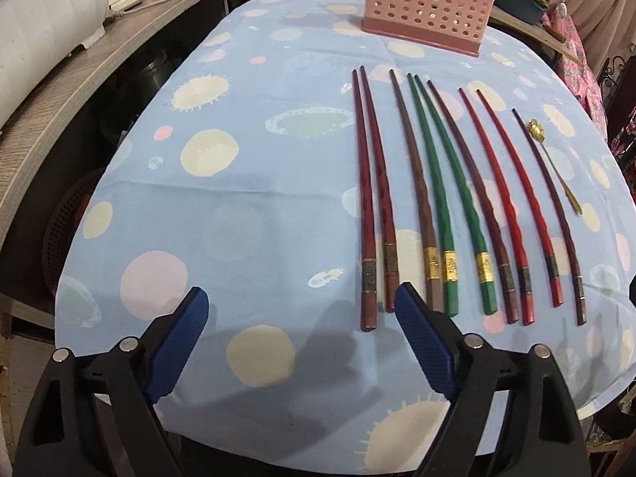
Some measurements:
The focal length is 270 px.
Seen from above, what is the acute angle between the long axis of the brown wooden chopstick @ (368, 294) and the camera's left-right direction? 88 degrees
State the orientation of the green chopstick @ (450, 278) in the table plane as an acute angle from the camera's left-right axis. 89 degrees
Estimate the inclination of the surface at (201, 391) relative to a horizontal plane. 0 degrees
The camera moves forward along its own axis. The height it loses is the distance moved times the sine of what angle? 65 degrees
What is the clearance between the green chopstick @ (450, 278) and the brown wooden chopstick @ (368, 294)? 4 cm
